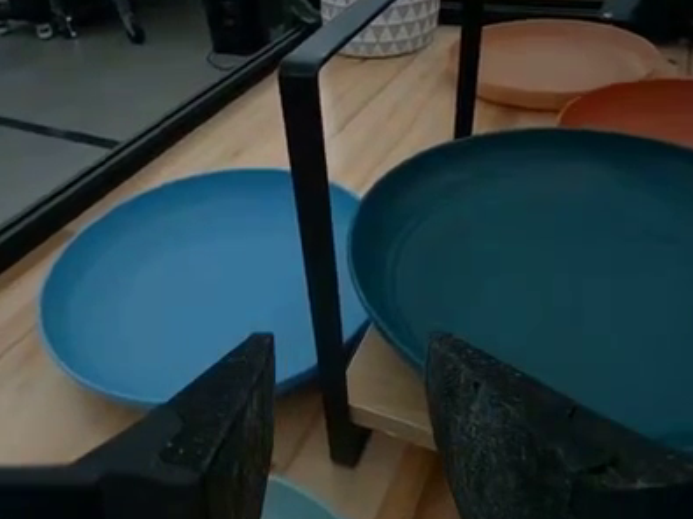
1. Of the surface at [337, 93] and the surface at [407, 149], which sits deeper in the scene?
A) the surface at [407, 149] B) the surface at [337, 93]
B) the surface at [337, 93]
2. please estimate depth for the surface at [381, 149]
A) 12.6cm B) 29.8cm C) 19.4cm D) 45.9cm
D) 45.9cm
3. how far is the surface at [0, 356] from the surface at [407, 149] in real life
A) 57.1cm B) 17.8cm C) 31.9cm D) 9.9cm
C) 31.9cm
4. Is the gap between the camera and the surface at [418, 300] smaller than 53cm?
A) No B) Yes
B) Yes
5. How far does the surface at [314, 407] lie from the point of view of this shot?
A) 53.3cm B) 101.4cm C) 28.1cm D) 192.8cm
C) 28.1cm
6. What depth does the camera see the surface at [51, 393] at?
A) 28.8cm B) 44.8cm
A) 28.8cm
7. Tell me the distance from the viewpoint to the surface at [0, 356].
A) 9.2cm B) 30.8cm C) 16.8cm
B) 30.8cm
